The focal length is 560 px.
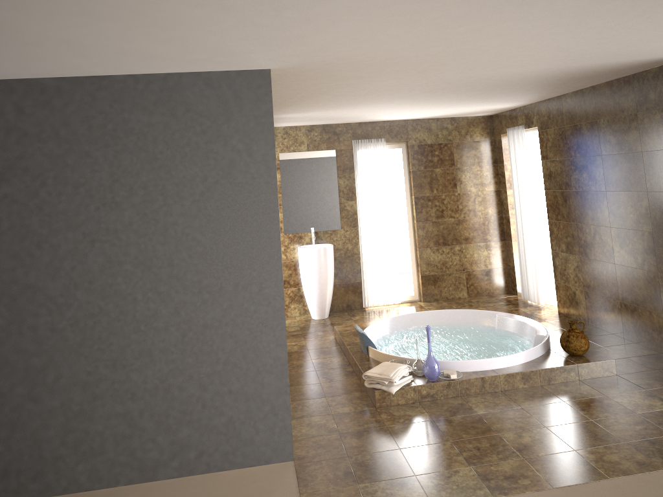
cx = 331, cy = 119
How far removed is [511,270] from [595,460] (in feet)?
15.0

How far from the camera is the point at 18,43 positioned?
2.75 m

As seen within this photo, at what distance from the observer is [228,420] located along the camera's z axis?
3473 mm

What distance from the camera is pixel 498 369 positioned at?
449 centimetres

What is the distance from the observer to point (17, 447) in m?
3.28

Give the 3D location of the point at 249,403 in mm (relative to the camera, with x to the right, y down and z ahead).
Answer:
(-513, 1776, 3503)

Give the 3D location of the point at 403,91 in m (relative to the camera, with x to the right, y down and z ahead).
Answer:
(0.67, -0.26, 5.21)

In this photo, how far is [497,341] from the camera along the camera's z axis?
538 cm

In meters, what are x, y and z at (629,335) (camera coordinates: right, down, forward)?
(2.85, 2.07, 5.37)

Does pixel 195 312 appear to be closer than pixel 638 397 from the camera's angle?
Yes

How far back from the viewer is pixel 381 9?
2.62m

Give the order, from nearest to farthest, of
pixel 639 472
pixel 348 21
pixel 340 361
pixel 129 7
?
pixel 129 7 → pixel 348 21 → pixel 639 472 → pixel 340 361

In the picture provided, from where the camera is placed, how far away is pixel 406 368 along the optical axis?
4.38 meters

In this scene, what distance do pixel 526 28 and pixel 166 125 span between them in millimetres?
2287

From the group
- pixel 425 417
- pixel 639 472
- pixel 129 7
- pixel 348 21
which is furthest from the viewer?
pixel 425 417

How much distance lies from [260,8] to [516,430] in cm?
322

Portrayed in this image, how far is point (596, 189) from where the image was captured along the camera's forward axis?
5.74m

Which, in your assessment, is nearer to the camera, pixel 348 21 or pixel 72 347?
pixel 348 21

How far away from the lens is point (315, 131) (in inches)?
301

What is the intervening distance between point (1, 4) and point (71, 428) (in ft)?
8.45

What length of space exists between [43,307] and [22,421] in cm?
66

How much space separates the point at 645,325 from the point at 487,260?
2744 millimetres

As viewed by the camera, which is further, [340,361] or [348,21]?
[340,361]
